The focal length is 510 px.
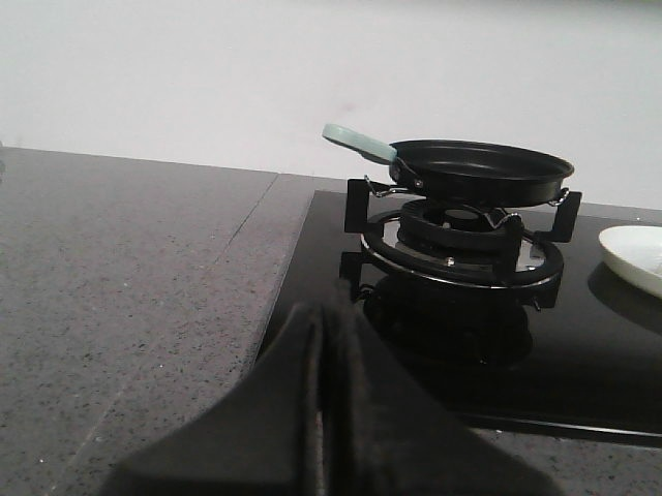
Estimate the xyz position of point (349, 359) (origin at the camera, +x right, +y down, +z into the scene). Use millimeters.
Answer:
(3, 25, 94)

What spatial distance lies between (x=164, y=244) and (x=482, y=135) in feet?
1.52

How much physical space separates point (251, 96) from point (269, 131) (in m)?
0.05

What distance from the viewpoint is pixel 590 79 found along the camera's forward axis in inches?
26.68

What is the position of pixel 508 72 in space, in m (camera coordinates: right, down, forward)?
(0.235, -0.203, 0.679)

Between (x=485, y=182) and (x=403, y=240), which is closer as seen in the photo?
(x=485, y=182)

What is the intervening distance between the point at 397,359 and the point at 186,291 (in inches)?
6.21

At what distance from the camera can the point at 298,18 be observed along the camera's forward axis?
667mm

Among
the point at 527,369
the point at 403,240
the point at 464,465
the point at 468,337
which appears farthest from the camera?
the point at 403,240

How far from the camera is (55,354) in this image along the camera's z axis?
0.28m

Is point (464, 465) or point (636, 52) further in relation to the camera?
point (636, 52)

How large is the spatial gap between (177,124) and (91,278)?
39.7 cm

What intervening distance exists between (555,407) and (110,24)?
0.69 metres

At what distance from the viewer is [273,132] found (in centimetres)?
71.7

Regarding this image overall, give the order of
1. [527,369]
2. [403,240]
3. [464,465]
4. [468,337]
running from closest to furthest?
[464,465] < [527,369] < [468,337] < [403,240]

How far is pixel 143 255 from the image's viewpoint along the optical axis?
0.41 meters

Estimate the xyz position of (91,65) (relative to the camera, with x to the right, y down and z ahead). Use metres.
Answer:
(-0.327, -0.218, 0.697)

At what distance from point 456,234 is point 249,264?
0.561 ft

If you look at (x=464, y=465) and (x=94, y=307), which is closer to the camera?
(x=464, y=465)

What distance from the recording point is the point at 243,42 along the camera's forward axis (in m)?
0.68

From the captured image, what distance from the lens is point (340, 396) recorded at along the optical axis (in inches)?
3.63

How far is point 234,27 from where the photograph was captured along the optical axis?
2.209 feet

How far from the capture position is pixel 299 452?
0.06m
